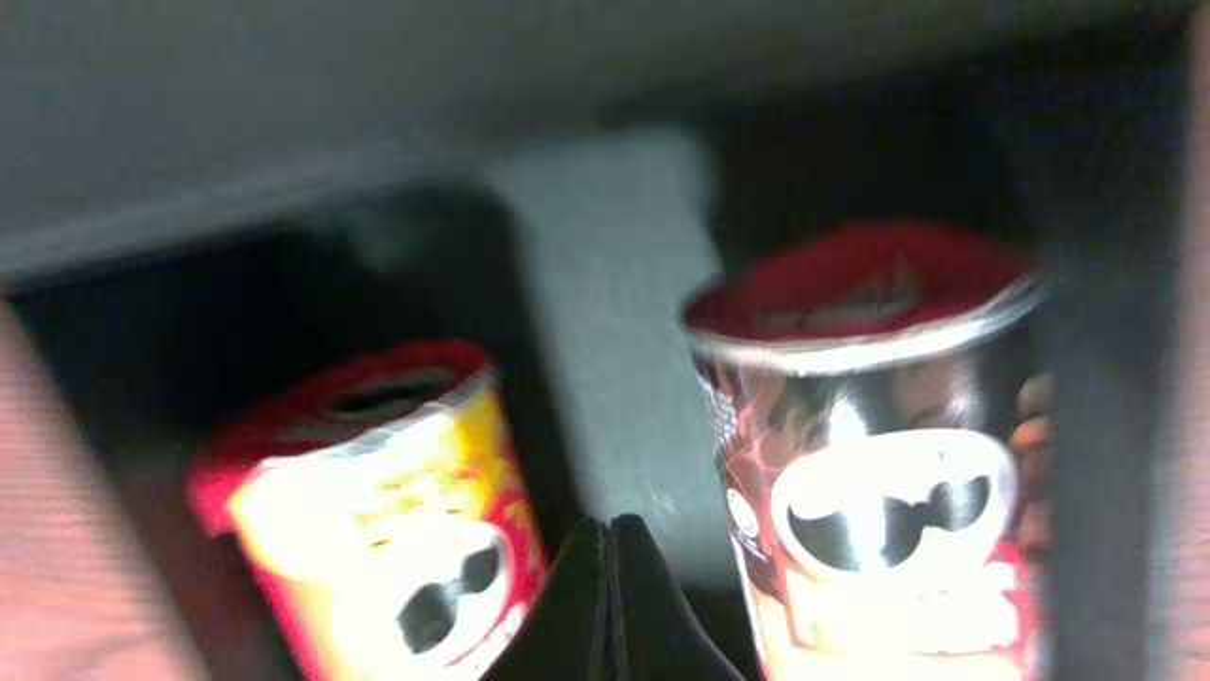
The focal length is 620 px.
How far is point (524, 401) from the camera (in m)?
0.187
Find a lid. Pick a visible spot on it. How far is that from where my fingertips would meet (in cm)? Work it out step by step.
Where the fingertips would meet: at (598, 563), depth ≈ 9.5 cm
Lid: at (897, 290), depth ≈ 12.0 cm
Forward = object depth − fingertip depth = 12.0 − 9.5 = 2.5 cm
Right of the fingertips ≈ 5.8 cm
Down from the fingertips ≈ -4.4 cm
Straight-line distance = √(forward² + right² + down²) = √(2.5² + 5.8² + (-4.4)²) = 7.7 cm
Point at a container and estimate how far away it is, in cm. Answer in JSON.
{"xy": [876, 386], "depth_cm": 10.6}
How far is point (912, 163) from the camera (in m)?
0.150
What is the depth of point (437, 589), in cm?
13.7
